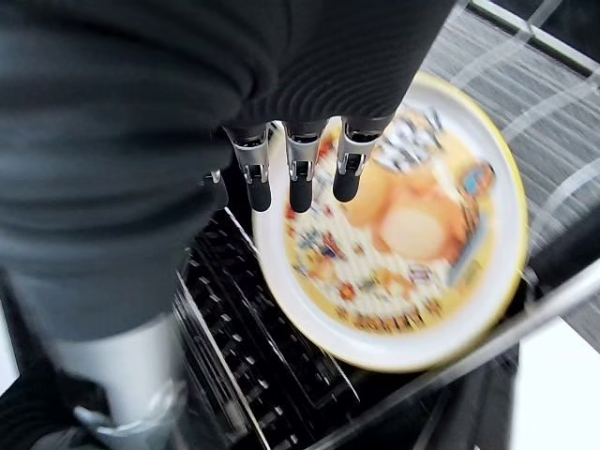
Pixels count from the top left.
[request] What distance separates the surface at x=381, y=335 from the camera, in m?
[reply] About 0.239 meters.
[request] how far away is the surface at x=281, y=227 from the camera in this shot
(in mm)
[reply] 273 millimeters, roughly.
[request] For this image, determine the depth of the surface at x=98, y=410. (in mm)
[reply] Roughly 92 millimeters from the viewpoint.
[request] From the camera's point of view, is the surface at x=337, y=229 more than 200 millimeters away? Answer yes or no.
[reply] Yes.
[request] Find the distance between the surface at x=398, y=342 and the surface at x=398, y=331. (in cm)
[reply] Close to 0.9 centimeters.
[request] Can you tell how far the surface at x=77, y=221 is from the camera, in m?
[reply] The camera is 0.047 meters from the surface at x=77, y=221.
